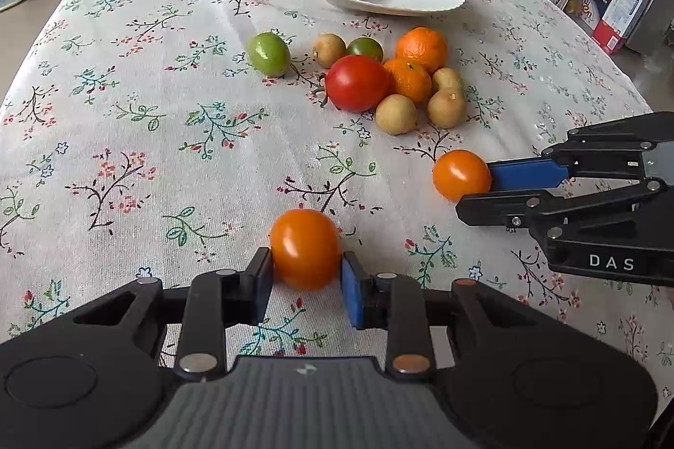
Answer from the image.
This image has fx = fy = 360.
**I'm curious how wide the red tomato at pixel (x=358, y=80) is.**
4.0cm

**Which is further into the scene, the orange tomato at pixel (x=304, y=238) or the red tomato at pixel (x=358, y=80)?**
the red tomato

